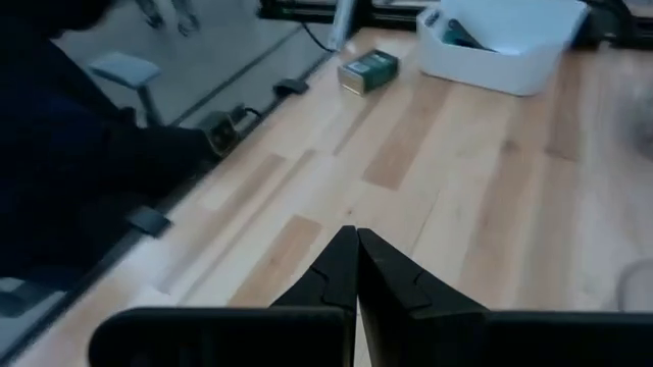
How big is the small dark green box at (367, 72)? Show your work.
True size ≈ 9.4 cm
Opposite edges: (342, 85), (396, 58)
Size in the image = √((396 − 342)² + (85 − 58)²) = 60 px
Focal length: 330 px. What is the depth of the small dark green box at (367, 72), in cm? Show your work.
Distance from the camera = focal length × true size / size in the image = 330 × 9.4 / 60 = 51.7 cm
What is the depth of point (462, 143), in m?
0.409
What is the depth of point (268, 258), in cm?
33.1
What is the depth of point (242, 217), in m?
0.373
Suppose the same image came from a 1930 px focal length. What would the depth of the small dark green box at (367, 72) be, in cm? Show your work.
Distance from the camera = focal length × true size / size in the image = 1930 × 9.4 / 60 = 302.4 cm
